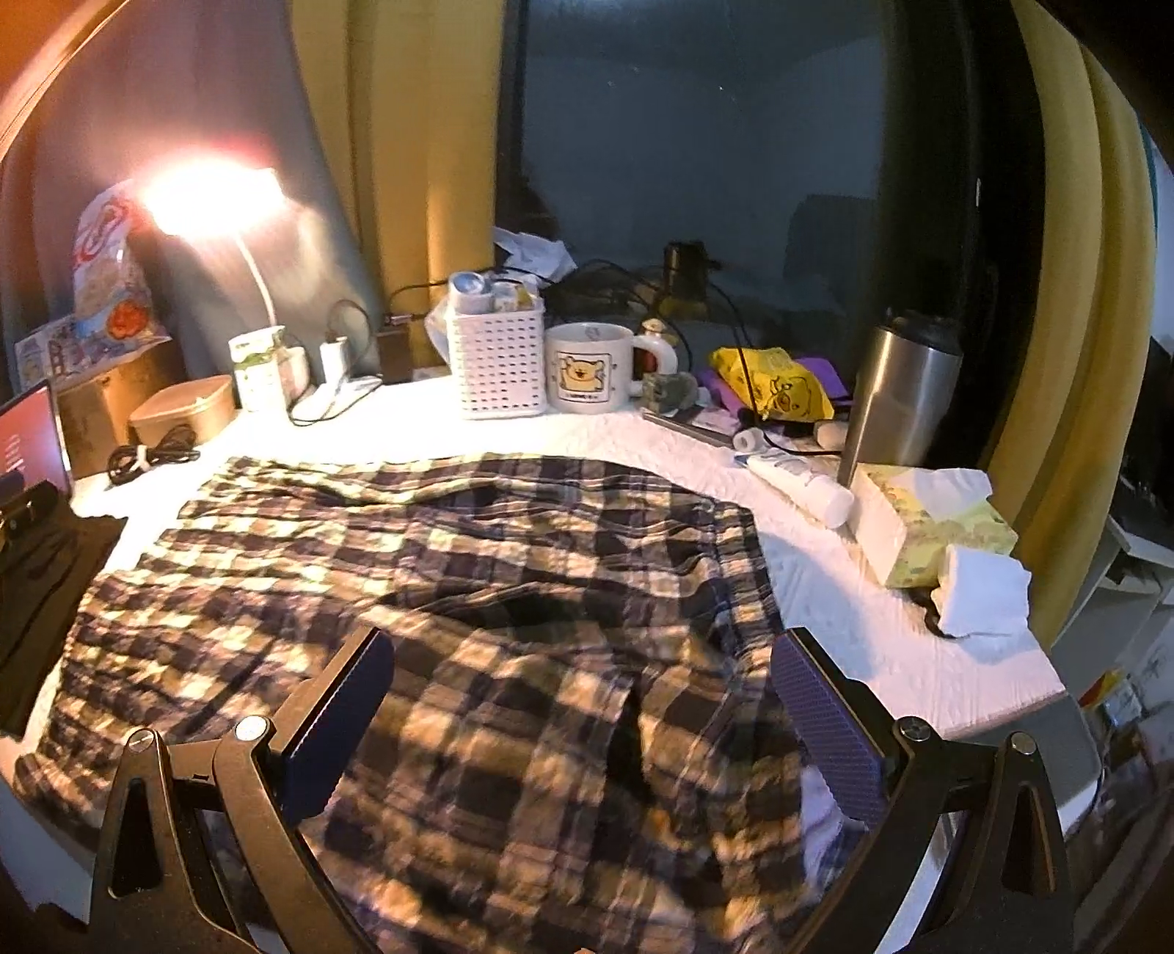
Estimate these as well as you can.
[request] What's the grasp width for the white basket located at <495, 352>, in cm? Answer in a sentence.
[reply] The width of the white basket located at <495, 352> is 9.4 cm.
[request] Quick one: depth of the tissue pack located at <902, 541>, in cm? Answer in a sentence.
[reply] The estimated depth of the tissue pack located at <902, 541> from the camera is 22.8 cm.
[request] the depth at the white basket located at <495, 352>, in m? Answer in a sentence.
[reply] The estimated depth of the white basket located at <495, 352> from the camera is 0.422 m.
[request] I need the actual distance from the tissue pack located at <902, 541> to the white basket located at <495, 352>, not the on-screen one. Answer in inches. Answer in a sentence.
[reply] The segment joining the tissue pack located at <902, 541> and the white basket located at <495, 352> has a length of 15.1 in.
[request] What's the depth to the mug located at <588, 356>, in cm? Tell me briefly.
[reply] The depth of the mug located at <588, 356> is 43.8 cm.
